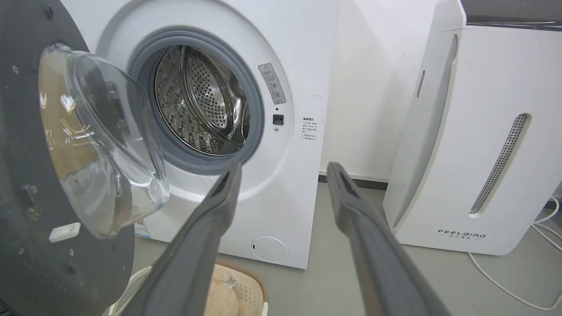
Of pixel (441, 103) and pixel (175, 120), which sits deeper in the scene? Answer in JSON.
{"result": "pixel (175, 120)"}
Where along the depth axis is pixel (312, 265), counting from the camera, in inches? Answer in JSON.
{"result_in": 27.5}
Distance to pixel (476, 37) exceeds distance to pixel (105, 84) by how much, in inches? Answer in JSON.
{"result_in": 5.0}
